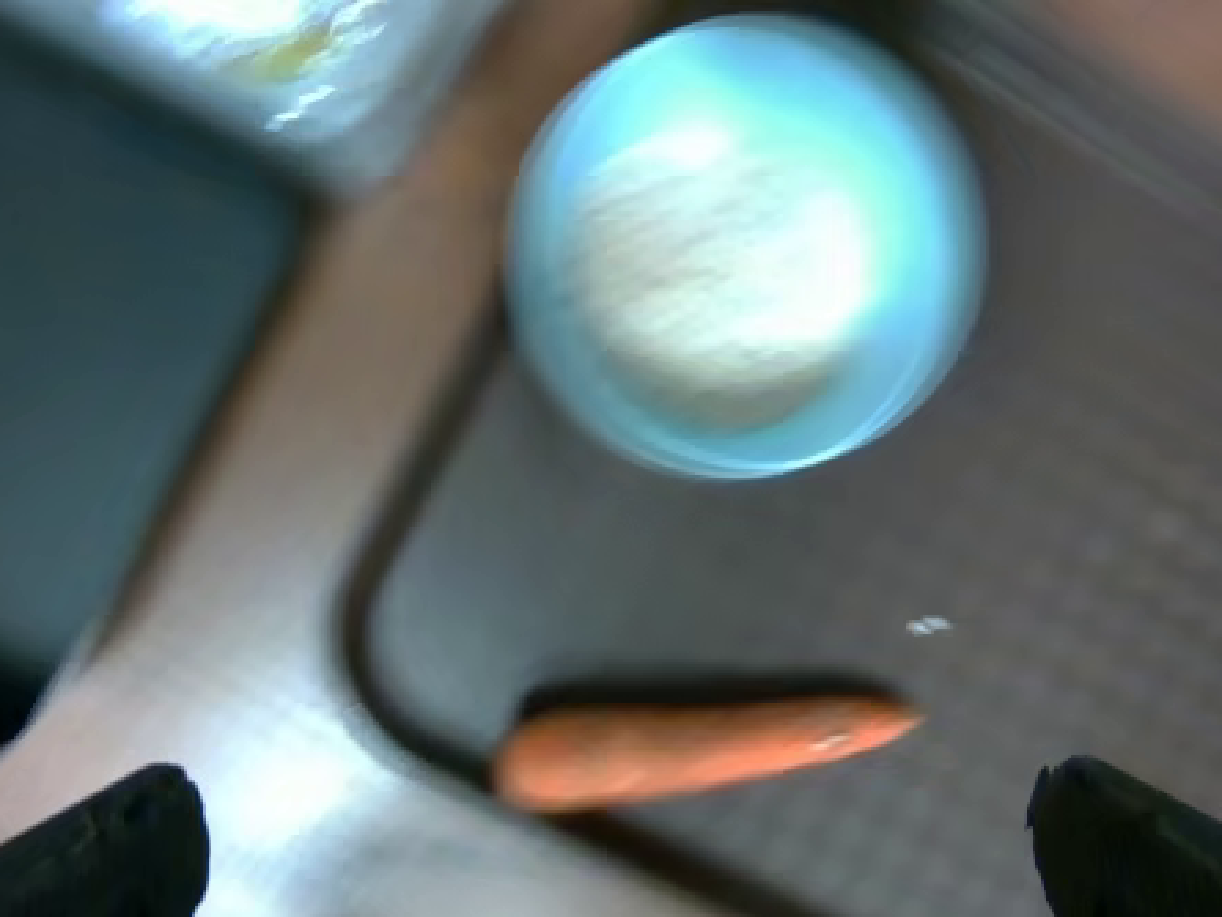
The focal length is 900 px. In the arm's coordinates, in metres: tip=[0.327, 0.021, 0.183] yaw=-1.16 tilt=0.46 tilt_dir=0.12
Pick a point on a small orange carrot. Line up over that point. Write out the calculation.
Small orange carrot: at (616, 753)
Spot straight below the gripper: (525, 592)
Gap right in the picture ~ 0.026 m
Gap up in the picture ~ -0.044 m
Picture right, in the arm's axes = (cos(yaw), sin(yaw)) = (cos(-1.16), sin(-1.16)) = (0.399, -0.917)
Picture up, in the arm's axes = (-sin(yaw), cos(yaw)) = (0.917, 0.399)
Move = gap right * picture right + gap up * picture up = 0.026 * (0.399, -0.917) + (-0.044) * (0.917, 0.399) = (-0.030, -0.041) m
Goal = tip + move = (0.327, 0.021) + (-0.030, -0.041) = (0.297, -0.020) m
Distance to move = sqrt((-0.030)**2 + (-0.041)**2) = 0.051 m
Already lined up (within 0.02 m)? 0.051 >= 0.02, so no
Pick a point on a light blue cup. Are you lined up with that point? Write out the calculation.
Light blue cup: at (775, 78)
Spot straight below the gripper: (525, 592)
Gap right in the picture ~ 0.066 m
Gap up in the picture ~ 0.150 m
Picture right, in the arm's axes = (cos(yaw), sin(yaw)) = (cos(-1.16), sin(-1.16)) = (0.399, -0.917)
Picture up, in the arm's axes = (-sin(yaw), cos(yaw)) = (0.917, 0.399)
Move = gap right * picture right + gap up * picture up = 0.066 * (0.399, -0.917) + 0.150 * (0.917, 0.399) = (0.164, -0.001) m
Goal = tip + move = (0.327, 0.021) + (0.164, -0.001) = (0.491, 0.020) m
Distance to move = sqrt(0.164**2 + (-0.001)**2) = 0.164 m
Lined up (within 0.02 m)? 0.164 >= 0.02, so no
